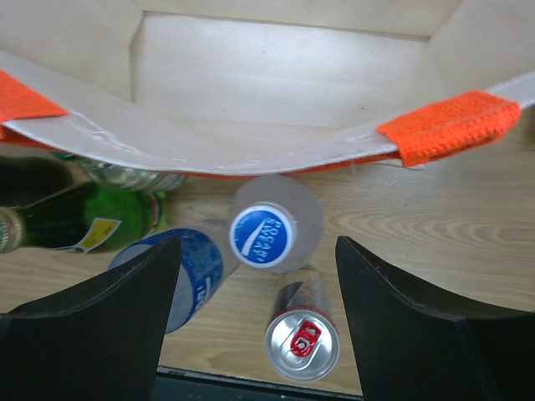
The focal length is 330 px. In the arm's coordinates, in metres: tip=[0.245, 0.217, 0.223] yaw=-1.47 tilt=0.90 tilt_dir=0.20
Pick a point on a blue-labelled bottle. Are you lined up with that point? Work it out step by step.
Blue-labelled bottle: at (191, 271)
Spot straight below the gripper: (256, 245)
Error right in the picture: about -0.050 m
Error up in the picture: about -0.022 m
Picture right, in the arm's axes = (cos(yaw), sin(yaw)) = (cos(-1.47), sin(-1.47)) = (0.101, -0.995)
Picture up, in the arm's axes = (-sin(yaw), cos(yaw)) = (0.995, 0.101)
Move = error right * picture right + error up * picture up = -0.050 * (0.101, -0.995) + (-0.022) * (0.995, 0.101) = (-0.027, 0.048) m
Goal = tip + move = (0.245, 0.217) + (-0.027, 0.048) = (0.218, 0.265) m
Length of the move = sqrt((-0.027)^2 + 0.048^2) = 0.055 m
Lined up (within 0.02 m)? 0.055 >= 0.02, so no
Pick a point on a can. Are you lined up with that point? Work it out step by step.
Can: at (301, 341)
Spot straight below the gripper: (256, 245)
Error right in the picture: about 0.018 m
Error up in the picture: about -0.074 m
Picture right, in the arm's axes = (cos(yaw), sin(yaw)) = (cos(-1.47), sin(-1.47)) = (0.101, -0.995)
Picture up, in the arm's axes = (-sin(yaw), cos(yaw)) = (0.995, 0.101)
Move = error right * picture right + error up * picture up = 0.018 * (0.101, -0.995) + (-0.074) * (0.995, 0.101) = (-0.072, -0.025) m
Goal = tip + move = (0.245, 0.217) + (-0.072, -0.025) = (0.173, 0.192) m
Length of the move = sqrt((-0.072)^2 + (-0.025)^2) = 0.076 m
Lined up (within 0.02 m)? 0.076 >= 0.02, so no
